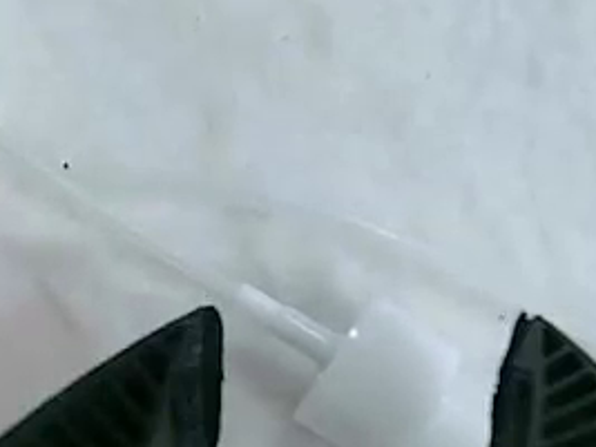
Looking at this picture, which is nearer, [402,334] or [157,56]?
[402,334]

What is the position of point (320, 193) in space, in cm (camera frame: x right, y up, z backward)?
(0.4, 0.5, -17.9)

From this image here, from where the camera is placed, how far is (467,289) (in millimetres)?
174

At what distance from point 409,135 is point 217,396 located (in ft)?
0.22

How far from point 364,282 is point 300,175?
23mm

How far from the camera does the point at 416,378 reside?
15.1cm

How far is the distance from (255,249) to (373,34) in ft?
0.15

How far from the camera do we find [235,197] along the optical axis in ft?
0.59

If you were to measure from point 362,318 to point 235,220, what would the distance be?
0.04 metres

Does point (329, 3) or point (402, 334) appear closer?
point (402, 334)

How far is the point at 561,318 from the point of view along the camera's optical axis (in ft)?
0.56

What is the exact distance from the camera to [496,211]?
6.98 inches

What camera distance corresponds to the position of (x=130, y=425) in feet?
0.37

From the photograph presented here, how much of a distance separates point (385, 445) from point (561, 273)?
0.149ft

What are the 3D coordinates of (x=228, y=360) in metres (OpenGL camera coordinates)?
(-0.012, -0.024, -0.172)

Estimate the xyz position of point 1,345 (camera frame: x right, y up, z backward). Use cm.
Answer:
(-5.2, -2.1, -17.4)

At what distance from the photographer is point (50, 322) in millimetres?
175

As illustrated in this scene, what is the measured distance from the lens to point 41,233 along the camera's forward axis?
179mm

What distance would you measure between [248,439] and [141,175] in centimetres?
5.1

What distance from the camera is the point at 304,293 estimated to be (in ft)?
0.57
